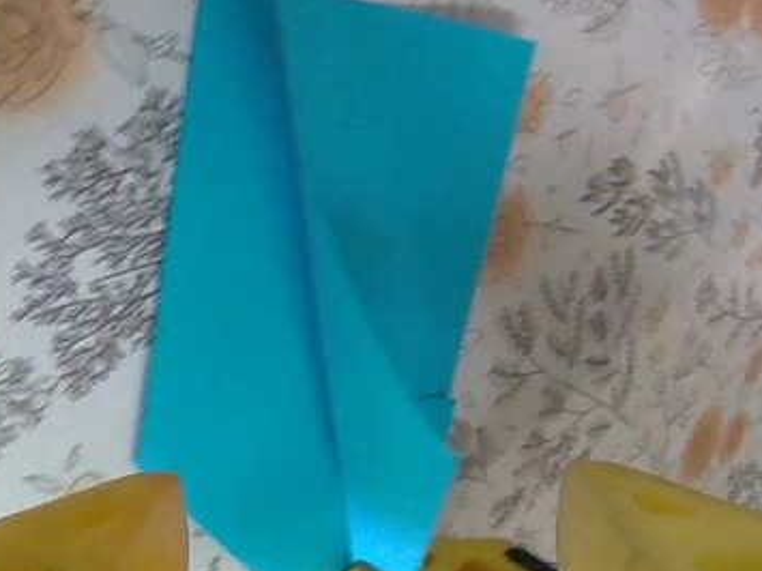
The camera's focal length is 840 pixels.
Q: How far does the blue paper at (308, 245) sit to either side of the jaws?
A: 1.3 cm to the left
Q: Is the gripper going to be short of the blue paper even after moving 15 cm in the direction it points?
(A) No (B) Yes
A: A
